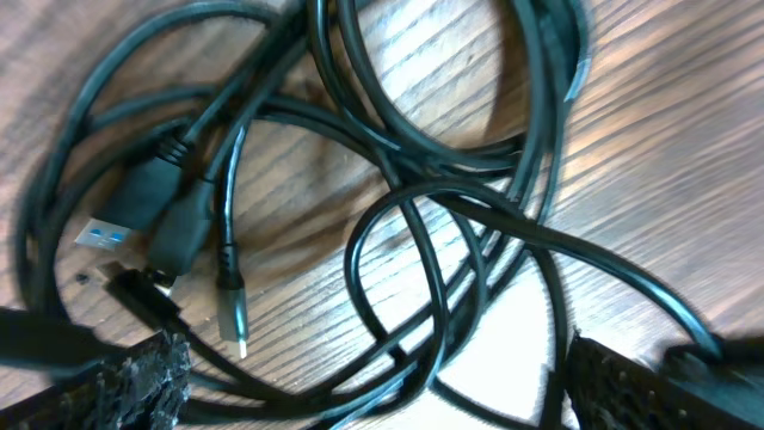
> Quick check: fingertips to the plug at (186, 221), along the approach axis, how far?
a: 4.4 centimeters b: 9.4 centimeters c: 2.0 centimeters d: 0.9 centimeters
a
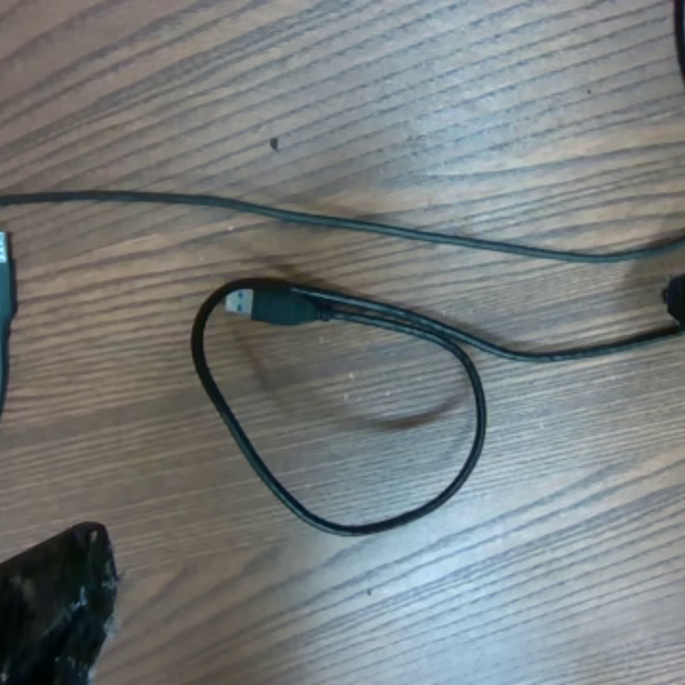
> Quick check: fingertips to the small connector at (273, 305), along the approach axis, how far?
a: 18.8 centimeters b: 7.6 centimeters c: 12.0 centimeters d: 29.6 centimeters
a
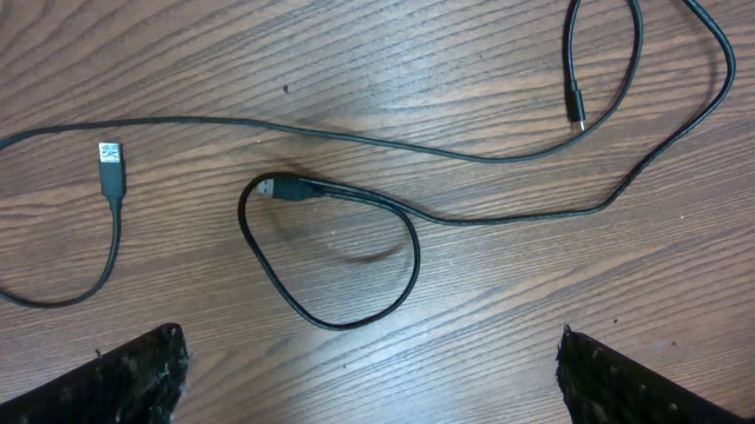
> Quick check: fingertips to the small connector at (111, 154), along the approach axis, how far?
a: 18.5 centimeters b: 81.2 centimeters c: 169.9 centimeters d: 38.8 centimeters
a
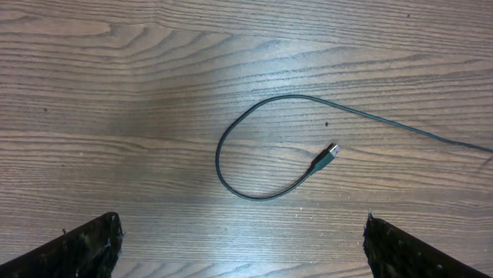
> Quick check: fingertips to the small connector at (329, 153), along the approach axis, how far?
a: 10.0 centimeters b: 20.2 centimeters
b
